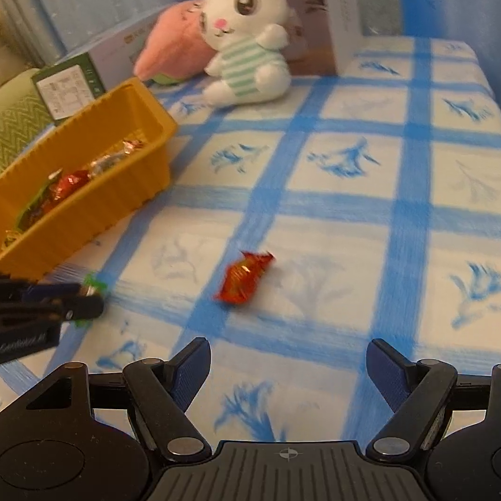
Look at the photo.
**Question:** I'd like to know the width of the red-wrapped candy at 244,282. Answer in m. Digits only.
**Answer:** 0.024

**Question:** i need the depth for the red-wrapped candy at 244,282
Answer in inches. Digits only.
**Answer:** 9.0

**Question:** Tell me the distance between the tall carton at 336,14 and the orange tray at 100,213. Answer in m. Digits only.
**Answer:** 0.365

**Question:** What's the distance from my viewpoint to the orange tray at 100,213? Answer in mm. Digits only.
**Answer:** 296

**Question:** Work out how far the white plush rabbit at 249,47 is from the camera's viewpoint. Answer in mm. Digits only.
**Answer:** 342

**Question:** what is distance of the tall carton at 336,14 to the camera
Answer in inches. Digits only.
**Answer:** 14.4

